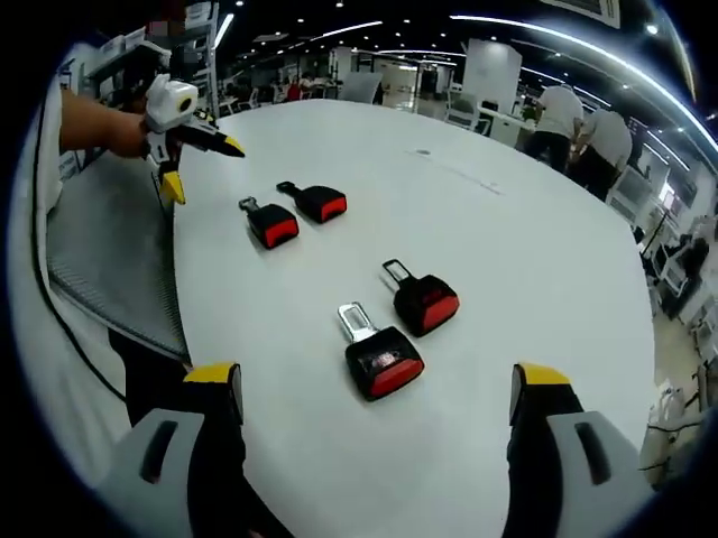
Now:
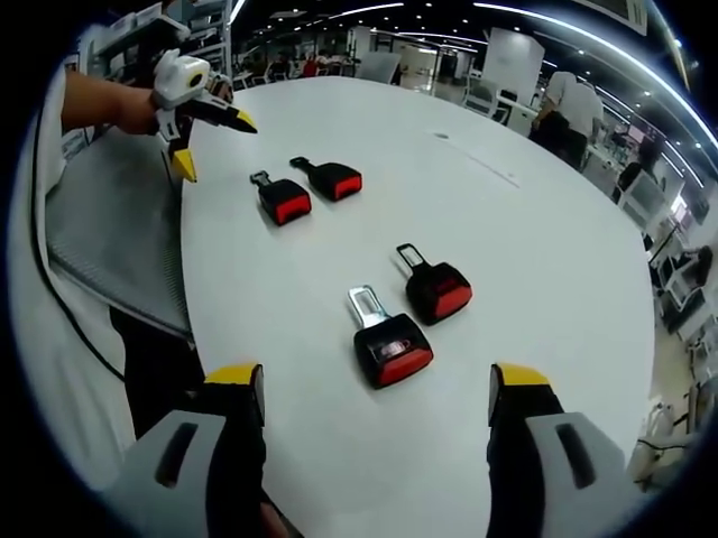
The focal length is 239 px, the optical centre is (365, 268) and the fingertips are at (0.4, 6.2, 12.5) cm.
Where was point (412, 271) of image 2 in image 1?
[399, 286]
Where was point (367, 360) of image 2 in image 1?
[359, 373]
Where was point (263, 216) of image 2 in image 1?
[252, 240]
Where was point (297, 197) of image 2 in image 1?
[285, 221]
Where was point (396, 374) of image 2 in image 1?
[388, 386]
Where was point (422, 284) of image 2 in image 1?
[409, 297]
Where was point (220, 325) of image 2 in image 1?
[215, 345]
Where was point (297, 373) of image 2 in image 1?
[292, 387]
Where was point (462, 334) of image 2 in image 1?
[453, 342]
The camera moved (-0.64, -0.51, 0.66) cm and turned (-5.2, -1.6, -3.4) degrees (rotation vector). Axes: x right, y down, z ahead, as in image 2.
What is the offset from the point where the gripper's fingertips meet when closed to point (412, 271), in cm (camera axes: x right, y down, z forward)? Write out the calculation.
Match in image 1: (399, 286)
Lens distortion: small
With the camera's turn undone = (399, 286) rotated by (5.2, 1.6, 3.4) degrees = (405, 267)
Disparity in x = 405 - 412 = -7 px, too small to triangulate
Depth by eye ~ 23.3 cm
Right of the camera = (x - centre x) * depth / focal length = (412 - 365) * 23.3 / 239 = 4.6 cm
Down from the camera = (y - centre y) * depth / focal length = (271 - 268) * 23.3 / 239 = 0.3 cm
Offset = (right, down, depth) - fingertips = (4.6, 0.3, 23.3) - (0.4, 6.2, 12.5) = (4.2, -5.9, 10.8) cm
Would closing now pinch that exact spot? no
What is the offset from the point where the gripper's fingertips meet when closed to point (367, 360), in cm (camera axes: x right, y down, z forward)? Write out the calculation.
Match in image 1: (359, 373)
Lens distortion: too large to triangulate
Depth by eye ~ 16.6 cm
Right of the camera ~ 0.1 cm
Down from the camera ~ 6.8 cm
Offset = (right, down, depth) - fingertips = (0.1, 6.8, 16.6) - (0.4, 6.2, 12.5) = (-0.3, 0.6, 4.1) cm
Would closing now pinch that exact spot? no
